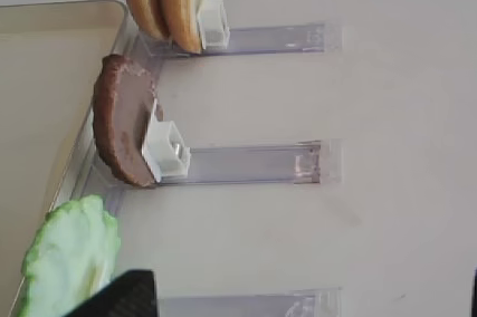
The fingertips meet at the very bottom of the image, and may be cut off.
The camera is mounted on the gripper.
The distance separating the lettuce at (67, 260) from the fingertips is 20 cm.
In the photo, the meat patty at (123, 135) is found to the left of the gripper.
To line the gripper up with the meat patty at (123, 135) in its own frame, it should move 12 cm to the left and 3 cm down.
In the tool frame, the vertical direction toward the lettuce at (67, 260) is down.
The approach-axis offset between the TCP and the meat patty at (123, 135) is 24 cm.
